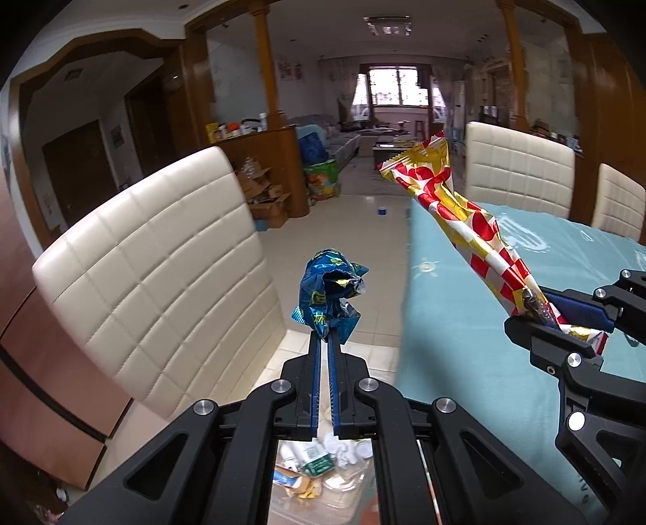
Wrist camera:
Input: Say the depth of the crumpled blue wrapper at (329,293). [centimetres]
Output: Approximately 12 centimetres.
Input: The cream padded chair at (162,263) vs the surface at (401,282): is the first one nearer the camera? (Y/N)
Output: Y.
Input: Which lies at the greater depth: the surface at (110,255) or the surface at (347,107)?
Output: The surface at (347,107).
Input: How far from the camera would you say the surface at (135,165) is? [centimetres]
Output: Approximately 238 centimetres.
